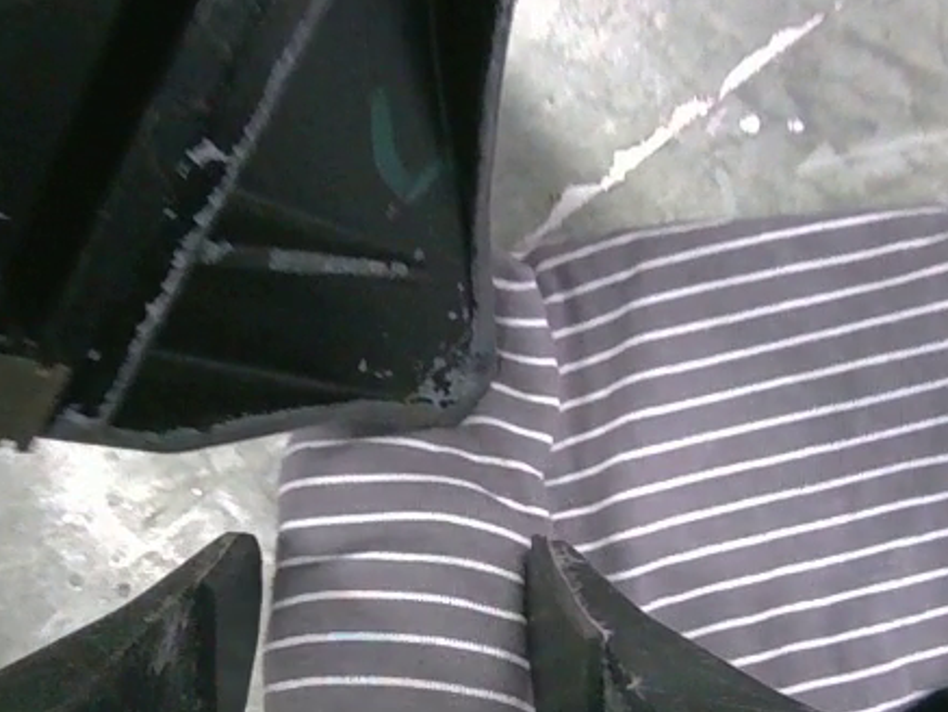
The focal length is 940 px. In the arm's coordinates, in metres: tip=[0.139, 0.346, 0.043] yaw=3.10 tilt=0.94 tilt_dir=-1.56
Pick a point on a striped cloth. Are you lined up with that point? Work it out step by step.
Striped cloth: at (916, 437)
Going straight down, the gripper lands at: (404, 556)
Error right in the picture ≈ 0.089 m
Error up in the picture ≈ 0.021 m
Picture right, in the arm's axes = (cos(yaw), sin(yaw)) = (cos(3.10), sin(3.10)) = (-0.999, 0.042)
Picture up, in the arm's axes = (-sin(yaw), cos(yaw)) = (-0.042, -0.999)
Move = error right × picture right + error up × picture up = 0.089 × (-0.999, 0.042) + 0.021 × (-0.042, -0.999) = (-0.090, -0.017) m
Goal = tip + move = (0.139, 0.346) + (-0.090, -0.017) = (0.049, 0.329) m
Length of the move = √((-0.090)² + (-0.017)²) = 0.092 m
Lined up (within 0.02 m)? 0.092 ≥ 0.02, so no
